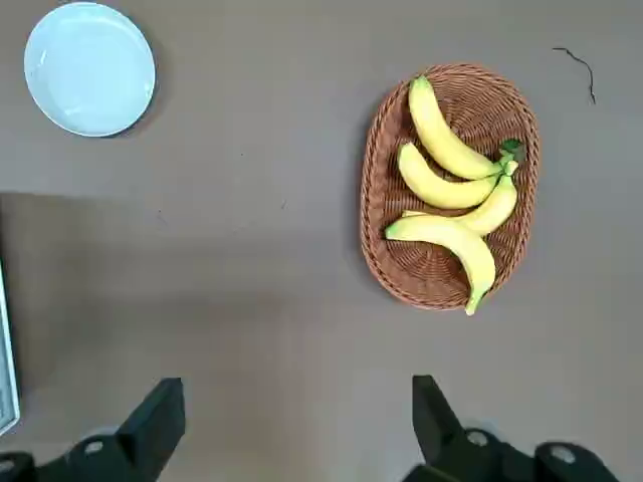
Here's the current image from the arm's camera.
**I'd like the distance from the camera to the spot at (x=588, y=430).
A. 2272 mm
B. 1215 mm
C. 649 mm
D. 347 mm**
C

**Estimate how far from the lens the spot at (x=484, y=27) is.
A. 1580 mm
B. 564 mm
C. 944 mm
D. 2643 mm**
B

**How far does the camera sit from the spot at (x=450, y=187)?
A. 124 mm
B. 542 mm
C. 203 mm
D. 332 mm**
B

